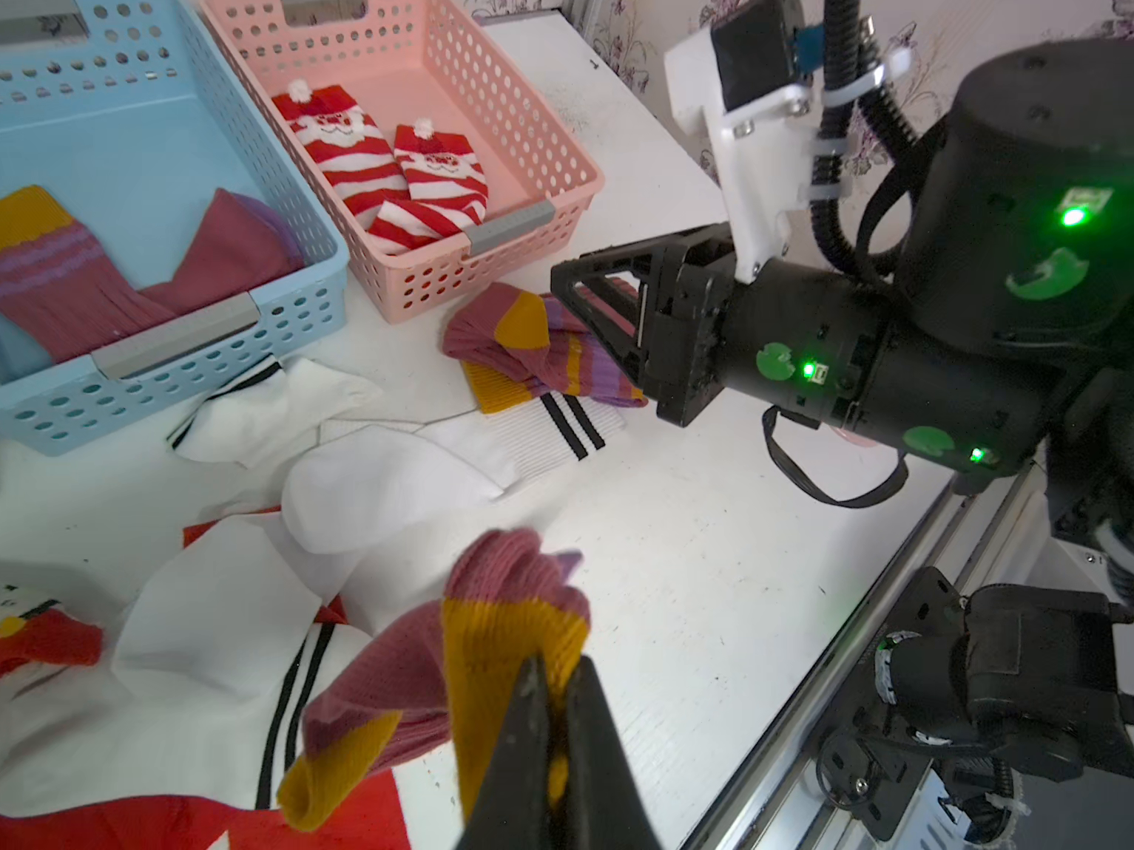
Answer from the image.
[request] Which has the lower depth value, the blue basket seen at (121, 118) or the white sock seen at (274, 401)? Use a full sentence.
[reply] For the blue basket seen at (121, 118) versus the white sock seen at (274, 401), closer to the camera is the white sock.
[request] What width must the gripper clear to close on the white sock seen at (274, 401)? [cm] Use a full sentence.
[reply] To grasp the white sock seen at (274, 401), the gripper must open about 5.3 cm.
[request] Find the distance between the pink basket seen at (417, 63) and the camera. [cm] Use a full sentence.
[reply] Measured from the camera, the pink basket seen at (417, 63) is 54.0 cm away.
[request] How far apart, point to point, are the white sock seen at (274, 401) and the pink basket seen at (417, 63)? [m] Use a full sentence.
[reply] The white sock seen at (274, 401) and the pink basket seen at (417, 63) are 0.409 m apart.
